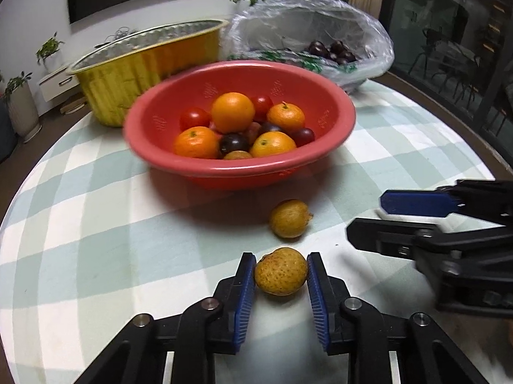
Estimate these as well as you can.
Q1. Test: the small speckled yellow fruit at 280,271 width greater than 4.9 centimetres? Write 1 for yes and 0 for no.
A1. 0

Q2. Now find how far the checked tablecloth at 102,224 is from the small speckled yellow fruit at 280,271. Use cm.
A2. around 15.5 centimetres

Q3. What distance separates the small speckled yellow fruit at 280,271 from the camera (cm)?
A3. around 10.9 centimetres

